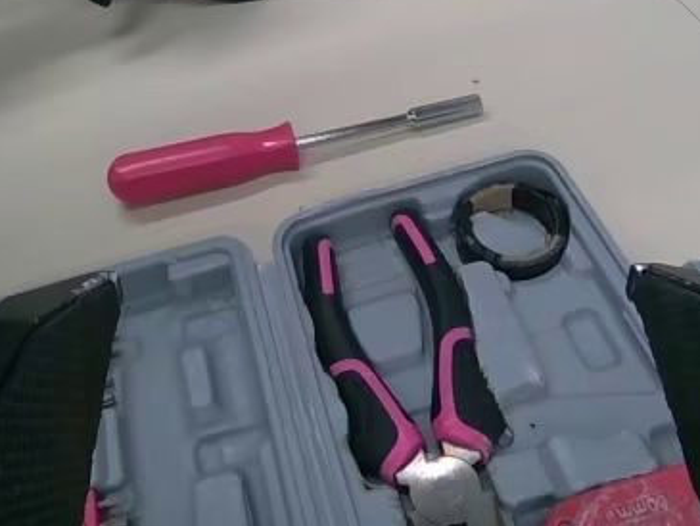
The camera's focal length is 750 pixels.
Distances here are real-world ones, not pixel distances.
Q1. how far away is the point at (436, 325) from the point at (359, 432)
A1. About 4.7cm.

Q2. Given the point at (522, 71) and the point at (436, 325), return the one closer to the camera.
A2. The point at (436, 325).

Q3. Could you check which is nearer to the camera, the point at (167, 104) or the point at (181, 283)?
A3. The point at (181, 283).

Q4. is the point at (338, 173) closer than 53cm to the camera
(Y/N)
A4. Y.

Q5. The point at (142, 502): more than 17cm from the lens or not? (Y/N)
A5. Y.

Q6. Need depth of the point at (359, 432) from the camera.
A6. About 24.9cm.

